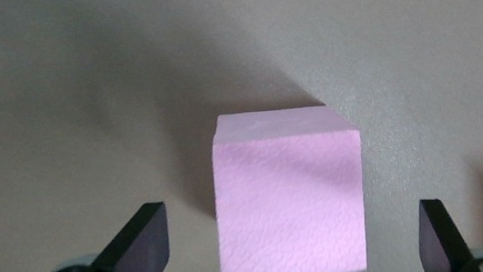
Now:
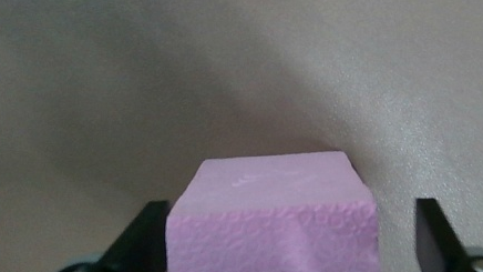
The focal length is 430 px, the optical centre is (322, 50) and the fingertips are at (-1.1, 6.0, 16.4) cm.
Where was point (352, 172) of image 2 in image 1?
[339, 116]
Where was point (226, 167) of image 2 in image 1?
[239, 118]
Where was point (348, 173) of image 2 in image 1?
[336, 117]
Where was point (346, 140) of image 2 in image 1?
[330, 97]
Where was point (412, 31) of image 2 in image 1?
[380, 10]
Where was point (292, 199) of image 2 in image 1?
[299, 132]
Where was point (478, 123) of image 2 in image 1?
[430, 82]
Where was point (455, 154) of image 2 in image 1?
[413, 106]
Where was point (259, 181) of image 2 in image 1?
[270, 124]
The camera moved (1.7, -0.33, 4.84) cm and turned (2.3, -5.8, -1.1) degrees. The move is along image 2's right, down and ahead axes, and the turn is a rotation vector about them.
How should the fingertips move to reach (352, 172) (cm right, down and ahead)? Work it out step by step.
Same point in image 1: (339, 116)
Lens distortion: small
With the camera's turn undone = (339, 116) rotated by (-2.3, 5.8, 1.1) degrees = (382, 135)
Shift in y = 135 - 172 = -37 px
Pixels from centre = 135 - 50 = 85 px
Depth = (focal length * move down - pixels from centre * move ahead) / shift = (430 * (-0.33) - 85 * 4.84) / (-37) = (-141.9 - 411.4) / (-37) = -553.3 / (-37) = 15.0 cm
Right of the camera = (x - centre x) * depth / focal length = (352 - 322) * 15.0 / 430 = 1.0 cm
Down from the camera = (y - centre y) * depth / focal length = (172 - 50) * 15.0 / 430 = 4.3 cm
Offset = (right, down, depth) - fingertips = (1.0, 4.3, 15.0) - (-1.1, 6.0, 16.4) = (2.1, -1.7, -1.4) cm
Between the fingers? no
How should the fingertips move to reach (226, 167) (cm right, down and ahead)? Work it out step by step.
Same point in image 1: (239, 118)
Lens distortion: small
With the camera's turn undone = (239, 118) rotated by (-2.3, 5.8, 1.1) degrees = (282, 134)
Shift in x = 282 - 226 = 56 px
Pixels from centre = 282 - 322 = -40 px
Depth = (focal length * move right - pixels from centre * move ahead) / shift = (430 * 1.7 - (-40) * 4.84) / 56 = (731 - (-193.6)) / 56 = 924.6 / 56 = 16.5 cm
Right of the camera = (x - centre x) * depth / focal length = (226 - 322) * 16.5 / 430 = -3.7 cm
Down from the camera = (y - centre y) * depth / focal length = (167 - 50) * 16.5 / 430 = 4.5 cm
Offset = (right, down, depth) - fingertips = (-3.7, 4.5, 16.5) - (-1.1, 6.0, 16.4) = (-2.6, -1.5, 0.1) cm
Between the fingers? maybe
